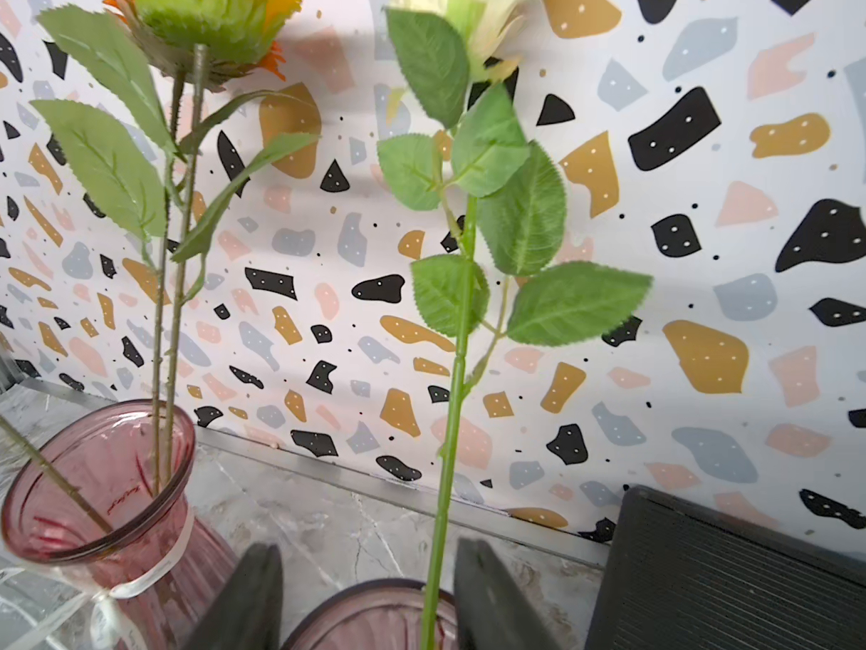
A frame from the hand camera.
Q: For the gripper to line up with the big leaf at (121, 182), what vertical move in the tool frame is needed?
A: 1.4cm up
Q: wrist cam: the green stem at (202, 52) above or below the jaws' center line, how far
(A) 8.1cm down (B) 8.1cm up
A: (B) 8.1cm up
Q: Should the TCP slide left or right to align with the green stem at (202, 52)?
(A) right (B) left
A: (B) left
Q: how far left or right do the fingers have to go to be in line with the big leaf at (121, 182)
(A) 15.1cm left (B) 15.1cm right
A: (A) 15.1cm left
